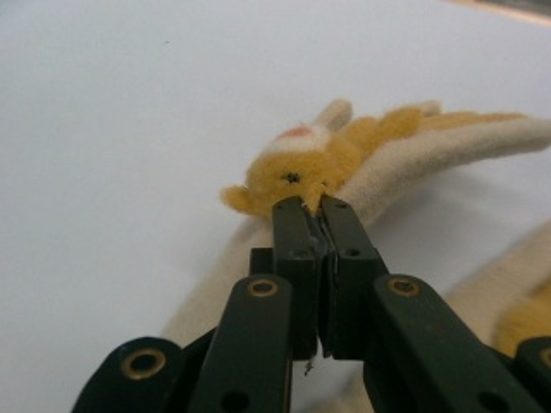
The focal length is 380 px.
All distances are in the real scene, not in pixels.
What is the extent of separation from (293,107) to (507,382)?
20.8cm

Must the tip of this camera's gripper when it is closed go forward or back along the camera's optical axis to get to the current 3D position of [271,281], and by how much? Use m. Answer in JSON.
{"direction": "back", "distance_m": 0.037}

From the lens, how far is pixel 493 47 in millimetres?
252

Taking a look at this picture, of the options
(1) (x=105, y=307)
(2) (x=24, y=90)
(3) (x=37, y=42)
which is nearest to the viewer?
(1) (x=105, y=307)

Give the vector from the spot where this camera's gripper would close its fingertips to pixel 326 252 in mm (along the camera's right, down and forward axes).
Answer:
(3, 4, -26)

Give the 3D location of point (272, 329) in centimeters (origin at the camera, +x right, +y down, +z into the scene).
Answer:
(0.0, 2.0, 6.1)

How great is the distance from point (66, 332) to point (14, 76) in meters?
0.201

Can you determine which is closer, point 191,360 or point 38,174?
point 191,360

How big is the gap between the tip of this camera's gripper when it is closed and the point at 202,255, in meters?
0.092

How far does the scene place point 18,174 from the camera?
0.737ft

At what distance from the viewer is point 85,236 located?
200 millimetres

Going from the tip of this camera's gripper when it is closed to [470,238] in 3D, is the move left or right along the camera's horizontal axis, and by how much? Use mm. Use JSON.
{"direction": "right", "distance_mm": 87}

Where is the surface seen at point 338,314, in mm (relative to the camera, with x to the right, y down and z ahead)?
(13, 23, 78)

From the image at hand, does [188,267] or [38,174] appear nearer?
[188,267]

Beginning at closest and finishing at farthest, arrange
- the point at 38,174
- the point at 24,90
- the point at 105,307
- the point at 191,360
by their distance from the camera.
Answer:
the point at 191,360, the point at 105,307, the point at 38,174, the point at 24,90

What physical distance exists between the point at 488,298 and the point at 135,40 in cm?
28.4

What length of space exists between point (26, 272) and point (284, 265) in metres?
0.173

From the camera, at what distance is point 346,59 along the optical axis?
0.843 ft

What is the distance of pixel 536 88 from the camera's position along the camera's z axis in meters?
0.230

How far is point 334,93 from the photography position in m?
0.241

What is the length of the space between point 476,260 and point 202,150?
0.159 meters

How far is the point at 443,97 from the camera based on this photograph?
9.15 inches

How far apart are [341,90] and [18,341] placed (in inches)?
8.86

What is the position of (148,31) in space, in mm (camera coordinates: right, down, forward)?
(-97, -134, 285)

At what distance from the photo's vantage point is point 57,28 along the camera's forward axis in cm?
29.4

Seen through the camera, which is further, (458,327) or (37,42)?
(37,42)

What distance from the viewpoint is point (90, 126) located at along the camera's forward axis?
0.240 meters
